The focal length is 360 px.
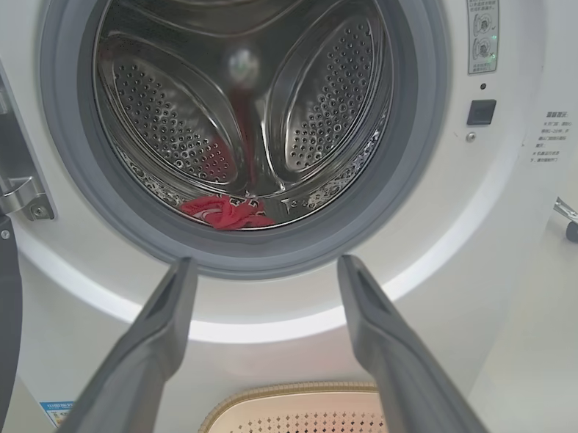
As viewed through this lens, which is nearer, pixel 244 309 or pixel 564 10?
pixel 564 10

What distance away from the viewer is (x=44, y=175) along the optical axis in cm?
29.8

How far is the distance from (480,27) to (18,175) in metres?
0.385

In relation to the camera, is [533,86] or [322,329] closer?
[533,86]

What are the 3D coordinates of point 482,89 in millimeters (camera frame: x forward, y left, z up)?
(299, -155, 102)

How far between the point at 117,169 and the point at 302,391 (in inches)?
13.39

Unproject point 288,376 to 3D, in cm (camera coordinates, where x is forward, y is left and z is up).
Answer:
(44.5, 0.1, -20.3)

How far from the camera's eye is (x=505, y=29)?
27.6 centimetres

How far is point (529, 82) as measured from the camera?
0.970 feet

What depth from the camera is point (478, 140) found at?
32.1 centimetres

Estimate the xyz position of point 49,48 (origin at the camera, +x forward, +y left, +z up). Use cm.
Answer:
(25.6, 18.0, 12.7)

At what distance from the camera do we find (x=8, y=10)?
0.767 ft

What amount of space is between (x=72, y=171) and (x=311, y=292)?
0.875 ft

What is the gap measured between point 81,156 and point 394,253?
31.6cm

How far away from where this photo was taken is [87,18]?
0.831ft

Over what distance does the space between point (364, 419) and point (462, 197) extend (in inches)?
11.66

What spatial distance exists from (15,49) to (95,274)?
0.212 meters

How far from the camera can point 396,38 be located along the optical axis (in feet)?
1.025

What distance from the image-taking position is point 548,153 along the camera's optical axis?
0.318m

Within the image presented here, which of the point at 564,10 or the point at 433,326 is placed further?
the point at 433,326

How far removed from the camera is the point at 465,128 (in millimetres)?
315
